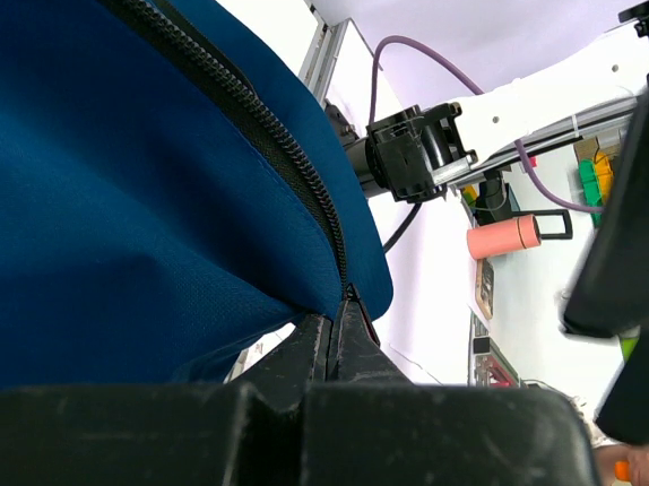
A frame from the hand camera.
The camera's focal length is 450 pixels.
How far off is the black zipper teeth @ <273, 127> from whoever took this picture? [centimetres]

The black zipper teeth @ <273, 127> sits about 11.7 cm away.

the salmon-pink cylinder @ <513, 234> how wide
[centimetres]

6.1 cm

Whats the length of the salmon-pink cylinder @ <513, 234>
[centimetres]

Roughly 13.4 cm.

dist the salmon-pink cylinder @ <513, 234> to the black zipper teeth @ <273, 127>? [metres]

0.819 m

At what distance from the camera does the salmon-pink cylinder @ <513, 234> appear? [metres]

I'd say 0.864 m.

